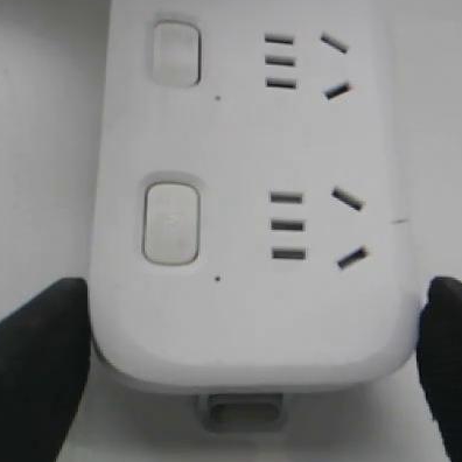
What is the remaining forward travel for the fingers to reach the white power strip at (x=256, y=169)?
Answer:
0.3 inches
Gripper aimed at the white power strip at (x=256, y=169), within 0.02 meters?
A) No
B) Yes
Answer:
A
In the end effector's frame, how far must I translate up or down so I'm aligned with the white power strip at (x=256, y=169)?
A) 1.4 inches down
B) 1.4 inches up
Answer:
B
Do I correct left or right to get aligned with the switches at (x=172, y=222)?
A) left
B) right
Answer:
A
